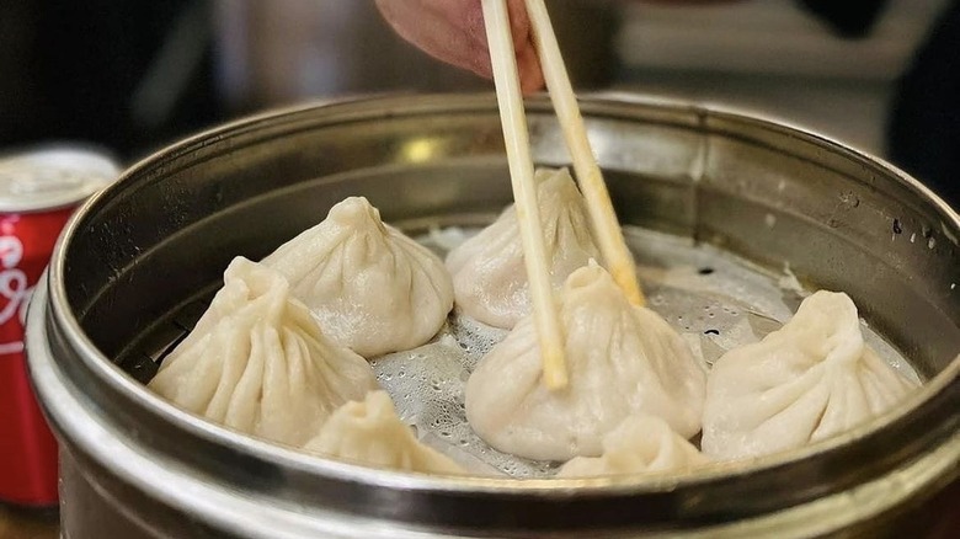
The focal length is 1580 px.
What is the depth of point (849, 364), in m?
0.346
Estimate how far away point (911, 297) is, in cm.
38.7
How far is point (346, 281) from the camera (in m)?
0.398
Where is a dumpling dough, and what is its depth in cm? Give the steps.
Pixel: (597, 372)
Edge pixels: (467, 414), (686, 345)
Apparent size = √((686 − 467)² + (414 − 345)²) = 230 px
True size ≈ 5.2 cm
Depth = focal length × true size / apparent size = 1580 × 5.2 / 230 = 35.7 cm
